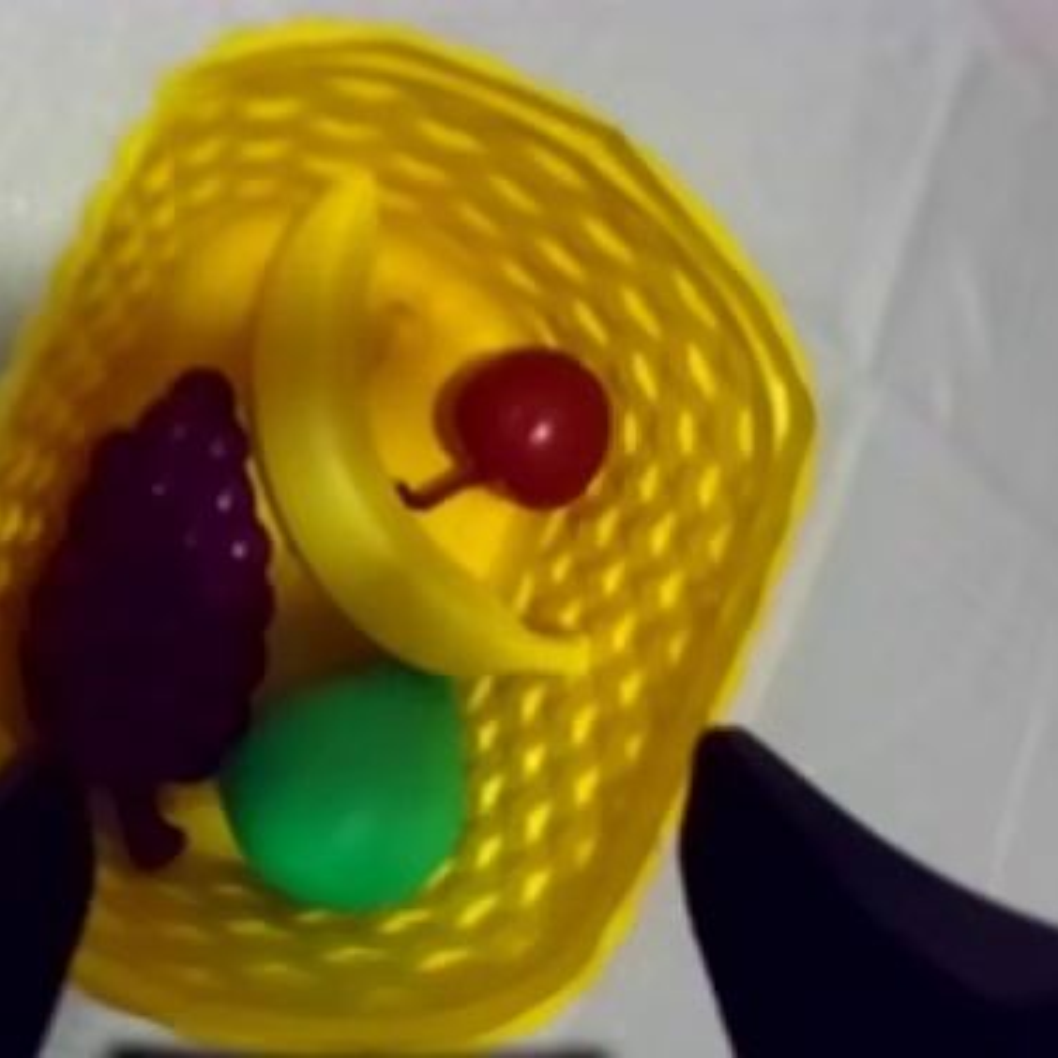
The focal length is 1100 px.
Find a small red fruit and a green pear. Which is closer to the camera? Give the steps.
Small red fruit: pixel (533, 423), depth ≈ 29.7 cm
Green pear: pixel (350, 780), depth ≈ 26.5 cm
Comparison: 26.5 < 29.7
Answer: green pear
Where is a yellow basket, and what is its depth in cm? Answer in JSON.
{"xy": [752, 367], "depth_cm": 26.5}
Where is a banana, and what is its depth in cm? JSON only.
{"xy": [341, 451], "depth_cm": 28.8}
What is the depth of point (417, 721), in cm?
28.5
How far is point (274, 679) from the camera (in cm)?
30.9
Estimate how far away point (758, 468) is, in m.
0.27
